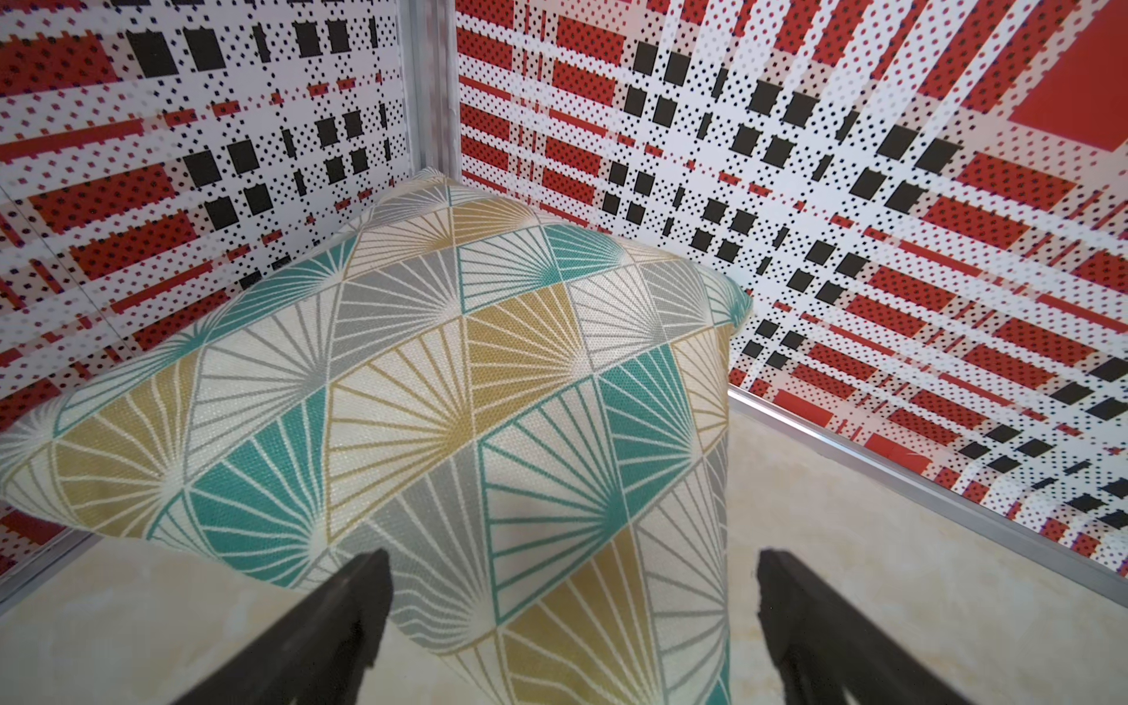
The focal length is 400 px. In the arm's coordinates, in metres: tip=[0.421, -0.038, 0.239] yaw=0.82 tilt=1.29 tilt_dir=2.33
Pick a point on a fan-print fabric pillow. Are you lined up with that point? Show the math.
Fan-print fabric pillow: at (456, 398)
Going straight down, the gripper lands at: (518, 669)
Offset right in the picture ≈ -0.046 m
Offset up in the picture ≈ 0.094 m
Picture right, in the arm's axes = (cos(yaw), sin(yaw)) = (cos(0.82), sin(0.82)) = (0.682, 0.731)
Picture up, in the arm's axes = (-sin(yaw), cos(yaw)) = (-0.731, 0.682)
Move = offset right · picture right + offset up · picture up = -0.046 · (0.682, 0.731) + 0.094 · (-0.731, 0.682) = (-0.100, 0.030) m
Goal = tip + move = (0.421, -0.038) + (-0.100, 0.030) = (0.321, -0.008) m
Distance to move = √((-0.100)² + 0.030²) = 0.104 m
Lined up (within 0.02 m)? 0.104 ≥ 0.02, so no
